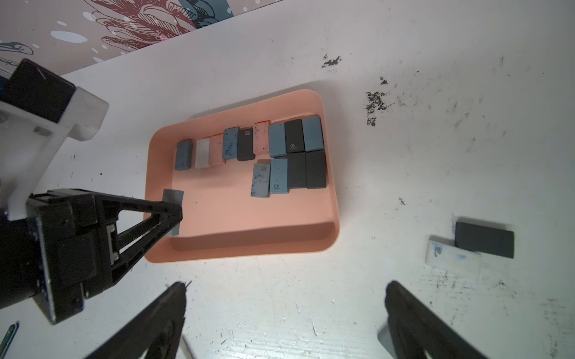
(1) Looking at this photo directly, which side of the picture is the black eraser at <480, 238> on, right or left?
Solution: Right.
(2) Which image direction, left or right, takes a centred tool away from the white eraser at <446, 257>?
Solution: Left.
